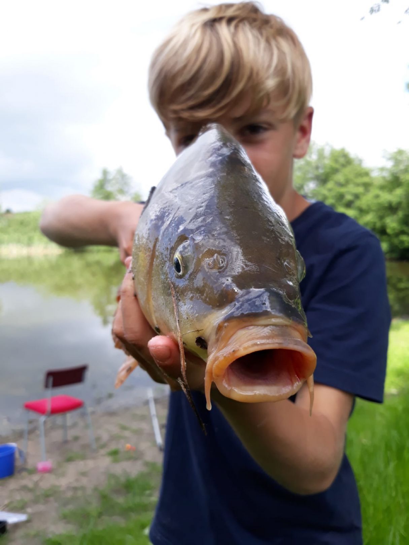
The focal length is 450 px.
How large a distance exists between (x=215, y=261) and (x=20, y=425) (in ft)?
24.4

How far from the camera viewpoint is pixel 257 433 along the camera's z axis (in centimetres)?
103

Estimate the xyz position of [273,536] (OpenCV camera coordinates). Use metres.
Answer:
(0.24, 0.90, 1.52)

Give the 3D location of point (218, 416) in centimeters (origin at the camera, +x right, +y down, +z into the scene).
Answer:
(5, 53, 165)

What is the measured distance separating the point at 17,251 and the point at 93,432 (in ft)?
144

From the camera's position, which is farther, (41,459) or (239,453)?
(41,459)

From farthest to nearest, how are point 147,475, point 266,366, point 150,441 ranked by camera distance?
point 150,441 → point 147,475 → point 266,366

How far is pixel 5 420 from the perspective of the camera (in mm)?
7332

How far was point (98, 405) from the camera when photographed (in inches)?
314

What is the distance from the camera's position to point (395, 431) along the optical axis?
3.61 meters

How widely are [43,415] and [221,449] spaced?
486 cm

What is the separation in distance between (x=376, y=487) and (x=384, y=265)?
202 centimetres

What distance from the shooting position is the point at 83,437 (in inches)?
257

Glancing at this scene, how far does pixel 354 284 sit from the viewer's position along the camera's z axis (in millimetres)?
1441

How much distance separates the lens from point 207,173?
1.00 m

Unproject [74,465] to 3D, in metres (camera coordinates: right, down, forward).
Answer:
(-1.63, 2.43, 5.62)

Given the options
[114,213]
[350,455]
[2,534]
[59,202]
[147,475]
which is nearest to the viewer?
[114,213]

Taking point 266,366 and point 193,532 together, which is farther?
point 193,532

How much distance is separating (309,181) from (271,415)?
4179cm

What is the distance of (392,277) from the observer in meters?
25.0

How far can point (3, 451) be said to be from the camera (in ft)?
17.5

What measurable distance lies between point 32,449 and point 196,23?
605cm
